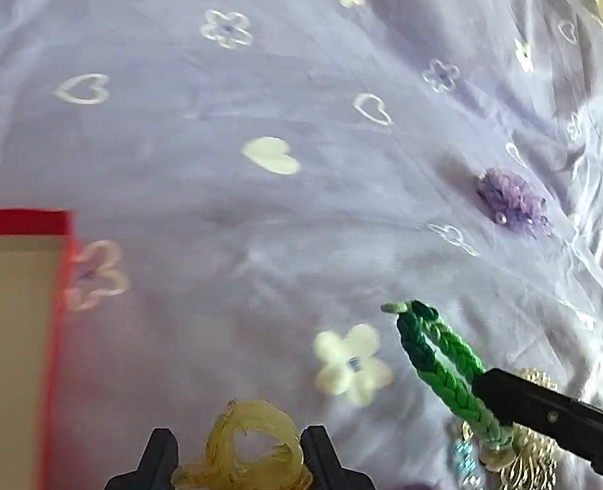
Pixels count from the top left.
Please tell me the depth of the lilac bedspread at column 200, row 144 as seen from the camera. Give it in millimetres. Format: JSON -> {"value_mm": 251}
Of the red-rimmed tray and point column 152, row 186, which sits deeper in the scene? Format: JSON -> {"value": "point column 152, row 186"}
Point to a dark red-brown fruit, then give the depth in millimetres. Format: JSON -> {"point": null, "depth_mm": null}
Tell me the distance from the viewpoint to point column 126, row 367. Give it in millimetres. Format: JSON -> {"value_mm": 154}
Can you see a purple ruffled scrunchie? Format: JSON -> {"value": true}
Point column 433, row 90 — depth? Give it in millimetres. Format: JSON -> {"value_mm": 423}
